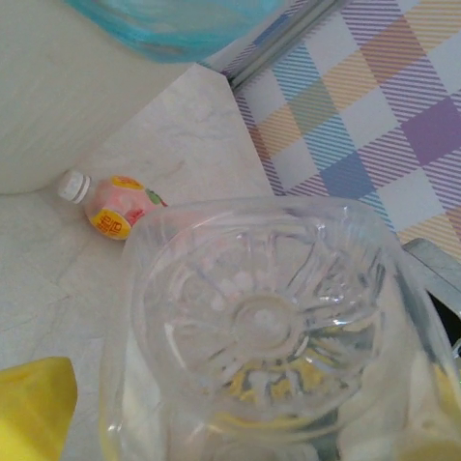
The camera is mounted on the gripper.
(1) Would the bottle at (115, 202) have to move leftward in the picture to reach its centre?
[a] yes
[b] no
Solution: [b]
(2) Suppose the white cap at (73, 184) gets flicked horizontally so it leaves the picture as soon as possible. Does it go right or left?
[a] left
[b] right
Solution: [a]
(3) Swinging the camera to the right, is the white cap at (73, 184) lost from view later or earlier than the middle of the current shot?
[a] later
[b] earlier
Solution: [b]
